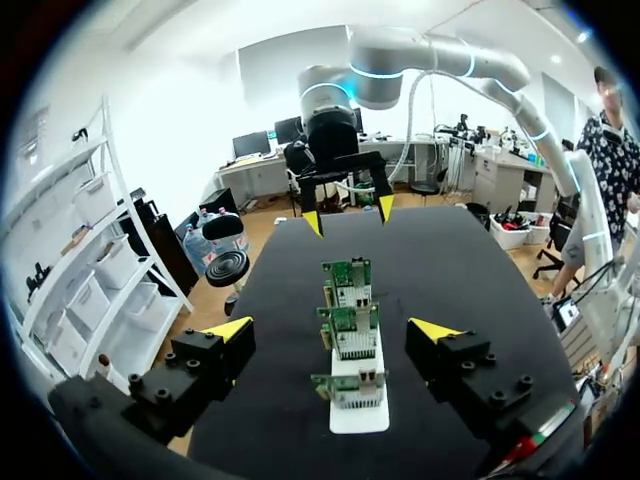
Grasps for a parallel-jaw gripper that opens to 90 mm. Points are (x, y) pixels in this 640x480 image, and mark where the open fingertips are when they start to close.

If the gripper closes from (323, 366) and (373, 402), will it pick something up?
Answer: No

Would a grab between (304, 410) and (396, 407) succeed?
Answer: No

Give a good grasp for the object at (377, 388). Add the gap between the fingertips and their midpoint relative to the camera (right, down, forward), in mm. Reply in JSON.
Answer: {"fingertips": [[302, 382], [398, 379]], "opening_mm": 88, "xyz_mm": [18, 124, 157]}

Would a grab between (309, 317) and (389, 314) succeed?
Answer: Yes

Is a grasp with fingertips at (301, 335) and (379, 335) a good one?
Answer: No

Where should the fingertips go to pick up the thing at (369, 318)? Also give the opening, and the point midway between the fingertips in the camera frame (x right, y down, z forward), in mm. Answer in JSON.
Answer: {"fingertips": [[314, 323], [383, 313]], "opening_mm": 76, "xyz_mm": [21, 81, 218]}

